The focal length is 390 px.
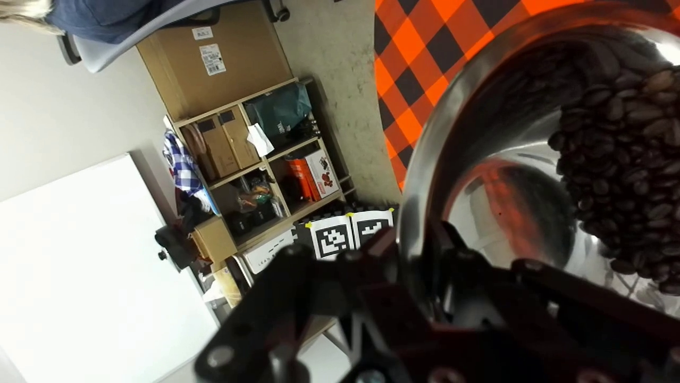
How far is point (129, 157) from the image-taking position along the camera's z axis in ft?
7.74

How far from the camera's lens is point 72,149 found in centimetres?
225.0

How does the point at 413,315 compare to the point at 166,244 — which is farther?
the point at 166,244

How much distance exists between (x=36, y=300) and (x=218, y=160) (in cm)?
129.7

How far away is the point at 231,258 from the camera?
7.456ft

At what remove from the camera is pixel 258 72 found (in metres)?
2.42

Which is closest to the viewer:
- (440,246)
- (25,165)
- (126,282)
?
(440,246)

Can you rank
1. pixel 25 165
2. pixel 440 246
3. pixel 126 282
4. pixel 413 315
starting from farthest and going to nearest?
1. pixel 126 282
2. pixel 25 165
3. pixel 440 246
4. pixel 413 315

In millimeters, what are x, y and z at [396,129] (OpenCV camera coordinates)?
(83, -91, 574)

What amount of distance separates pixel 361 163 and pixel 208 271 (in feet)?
3.69

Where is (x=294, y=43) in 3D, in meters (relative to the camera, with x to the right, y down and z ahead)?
(-0.270, -0.874, 2.305)

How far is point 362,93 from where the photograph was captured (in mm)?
1921

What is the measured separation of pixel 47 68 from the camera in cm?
216.9

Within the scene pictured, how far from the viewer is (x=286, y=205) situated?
2.49 m

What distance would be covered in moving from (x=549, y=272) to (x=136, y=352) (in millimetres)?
2891

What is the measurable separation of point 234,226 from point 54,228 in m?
1.00

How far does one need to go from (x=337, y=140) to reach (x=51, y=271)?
1827 mm

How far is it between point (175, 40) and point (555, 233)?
7.946 feet

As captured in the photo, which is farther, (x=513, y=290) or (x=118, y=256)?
(x=118, y=256)

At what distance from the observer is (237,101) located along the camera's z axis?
7.483ft

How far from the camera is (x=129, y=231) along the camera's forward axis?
7.876 ft

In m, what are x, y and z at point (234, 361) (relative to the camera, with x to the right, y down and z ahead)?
(-0.022, 0.036, 0.083)

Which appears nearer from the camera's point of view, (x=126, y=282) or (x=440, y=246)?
(x=440, y=246)
